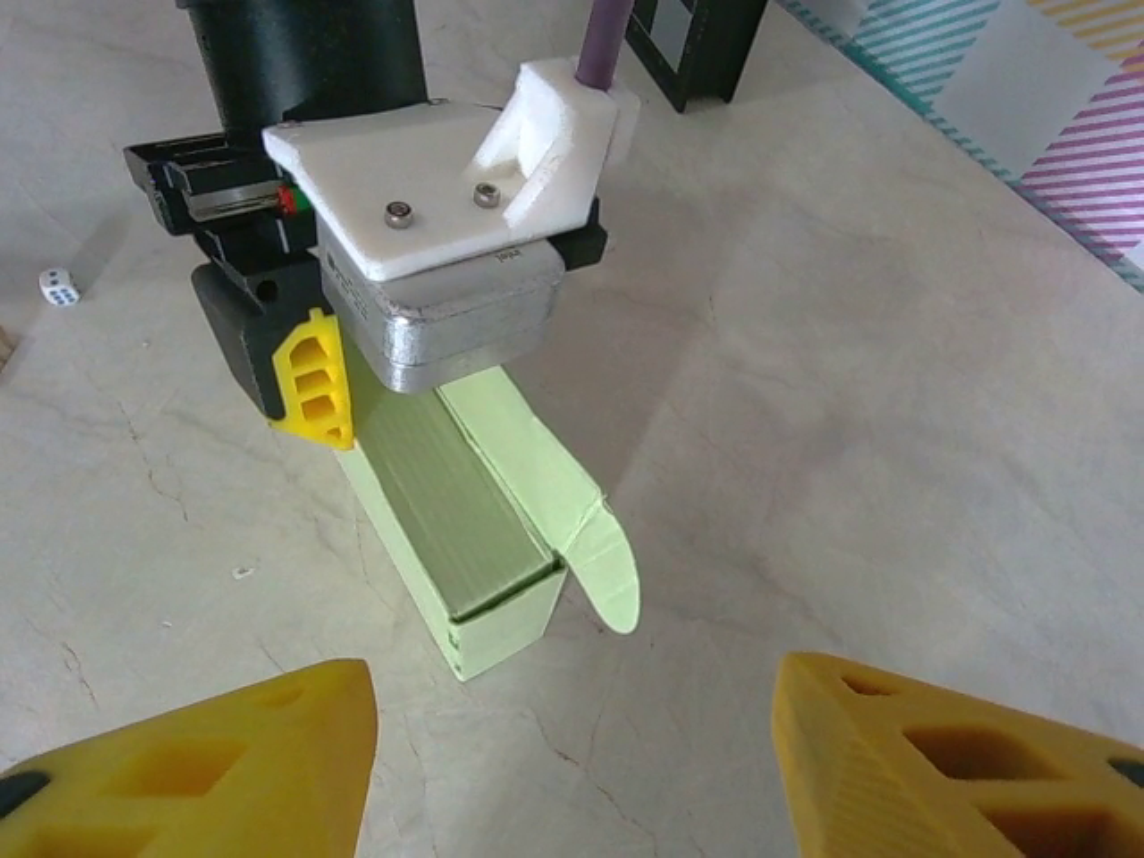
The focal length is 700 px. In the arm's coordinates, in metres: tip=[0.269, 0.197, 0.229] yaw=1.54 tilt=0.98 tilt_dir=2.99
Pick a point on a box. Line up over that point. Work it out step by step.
Box: pixel (449, 519)
Spot straight below the gripper: (478, 782)
Offset right in the image ≈ -0.019 m
Offset up in the image ≈ 0.071 m
Image right, in the arm's axes = (cos(yaw), sin(yaw)) = (cos(1.54), sin(1.54)) = (0.031, 1.000)
Image up, in the arm's axes = (-sin(yaw), cos(yaw)) = (-1.000, 0.031)
Move = offset right · image right + offset up · image up = -0.019 · (0.031, 1.000) + 0.071 · (-1.000, 0.031) = (-0.072, -0.017) m
New position = tip + move = (0.269, 0.197) + (-0.072, -0.017) = (0.197, 0.180) m
Distance to move = √((-0.072)² + (-0.017)²) = 0.074 m
Lined up before moving (within 0.02 m)? 0.074 ≥ 0.02, so no
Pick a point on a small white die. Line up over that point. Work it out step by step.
Small white die: pixel (58, 288)
Spot straight below the gripper: (478, 782)
Offset right in the image ≈ -0.224 m
Offset up in the image ≈ 0.221 m
Image right, in the arm's axes = (cos(yaw), sin(yaw)) = (cos(1.54), sin(1.54)) = (0.031, 1.000)
Image up, in the arm's axes = (-sin(yaw), cos(yaw)) = (-1.000, 0.031)
Move = offset right · image right + offset up · image up = -0.224 · (0.031, 1.000) + 0.221 · (-1.000, 0.031) = (-0.228, -0.217) m
New position = tip + move = (0.269, 0.197) + (-0.228, -0.217) = (0.041, -0.020) m
Distance to move = √((-0.228)² + (-0.217)²) = 0.315 m
Lined up before moving (within 0.02 m)? 0.315 ≥ 0.02, so no
